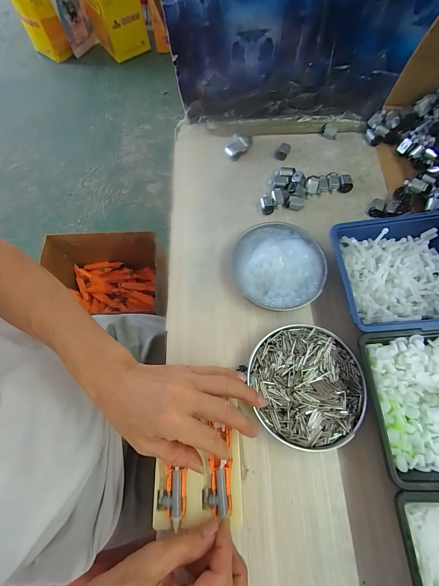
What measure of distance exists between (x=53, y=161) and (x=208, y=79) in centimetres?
133.4

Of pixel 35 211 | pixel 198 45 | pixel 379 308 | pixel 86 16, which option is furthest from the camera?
pixel 86 16

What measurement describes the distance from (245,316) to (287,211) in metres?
0.193

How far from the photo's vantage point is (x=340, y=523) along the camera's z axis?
0.281 m

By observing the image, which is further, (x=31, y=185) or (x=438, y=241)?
(x=31, y=185)

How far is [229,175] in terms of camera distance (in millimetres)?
446

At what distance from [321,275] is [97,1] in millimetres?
2064

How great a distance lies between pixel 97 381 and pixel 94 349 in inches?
1.31

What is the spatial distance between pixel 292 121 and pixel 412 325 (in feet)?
1.361

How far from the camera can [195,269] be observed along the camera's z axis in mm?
386

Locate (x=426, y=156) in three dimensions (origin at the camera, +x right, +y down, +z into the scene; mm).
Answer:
(331, -219, 419)

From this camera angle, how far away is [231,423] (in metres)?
0.252

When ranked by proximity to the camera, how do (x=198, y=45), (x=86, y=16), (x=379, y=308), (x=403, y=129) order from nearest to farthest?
(x=379, y=308), (x=198, y=45), (x=403, y=129), (x=86, y=16)

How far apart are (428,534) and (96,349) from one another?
0.357 metres

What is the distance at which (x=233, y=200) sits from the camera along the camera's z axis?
0.431m

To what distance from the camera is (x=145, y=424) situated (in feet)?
0.775

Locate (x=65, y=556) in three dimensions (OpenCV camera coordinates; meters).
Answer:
(-0.186, 0.317, 0.326)

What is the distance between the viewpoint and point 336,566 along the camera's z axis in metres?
0.269

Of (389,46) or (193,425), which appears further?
(389,46)

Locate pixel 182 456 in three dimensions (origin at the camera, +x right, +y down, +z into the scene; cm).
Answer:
(-3.4, 15.3, 25.3)

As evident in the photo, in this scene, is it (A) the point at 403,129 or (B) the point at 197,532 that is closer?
(B) the point at 197,532

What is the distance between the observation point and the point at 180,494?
0.899 ft

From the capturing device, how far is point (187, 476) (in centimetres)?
28.1
